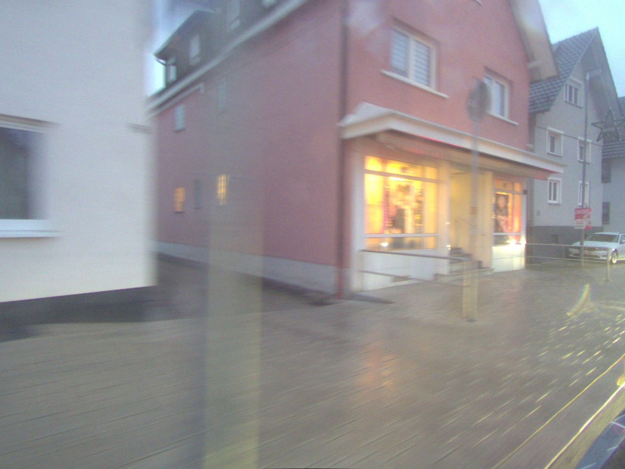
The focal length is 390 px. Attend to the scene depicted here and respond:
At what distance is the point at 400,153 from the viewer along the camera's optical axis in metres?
8.96

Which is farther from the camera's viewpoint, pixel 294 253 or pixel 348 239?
pixel 294 253

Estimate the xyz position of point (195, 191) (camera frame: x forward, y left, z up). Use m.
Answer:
(14.74, 4.45, 1.56)

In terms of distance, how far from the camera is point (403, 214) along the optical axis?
9260 millimetres

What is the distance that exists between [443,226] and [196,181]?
30.1 feet

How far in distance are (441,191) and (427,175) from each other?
0.58 meters

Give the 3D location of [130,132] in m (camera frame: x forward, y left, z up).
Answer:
(5.12, 2.41, 1.30)

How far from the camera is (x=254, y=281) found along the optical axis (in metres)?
10.5

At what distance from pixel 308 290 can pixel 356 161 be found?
3092mm

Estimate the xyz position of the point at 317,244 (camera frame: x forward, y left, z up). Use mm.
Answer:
(9104, -123, -235)

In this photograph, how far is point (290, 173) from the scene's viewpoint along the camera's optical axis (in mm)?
9928

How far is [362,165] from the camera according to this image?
824 cm

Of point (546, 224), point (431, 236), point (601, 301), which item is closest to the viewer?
point (601, 301)

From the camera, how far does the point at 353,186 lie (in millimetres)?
8159

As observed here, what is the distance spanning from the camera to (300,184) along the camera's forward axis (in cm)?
955

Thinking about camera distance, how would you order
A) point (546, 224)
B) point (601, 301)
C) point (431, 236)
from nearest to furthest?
point (601, 301)
point (431, 236)
point (546, 224)

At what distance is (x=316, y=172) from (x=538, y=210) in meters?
13.8

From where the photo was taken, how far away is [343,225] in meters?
8.31

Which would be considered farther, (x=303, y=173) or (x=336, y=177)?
(x=303, y=173)

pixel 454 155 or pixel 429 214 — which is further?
pixel 429 214

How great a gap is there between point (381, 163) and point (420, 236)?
2204mm

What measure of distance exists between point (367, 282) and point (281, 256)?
2.78m

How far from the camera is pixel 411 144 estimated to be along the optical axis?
318 inches
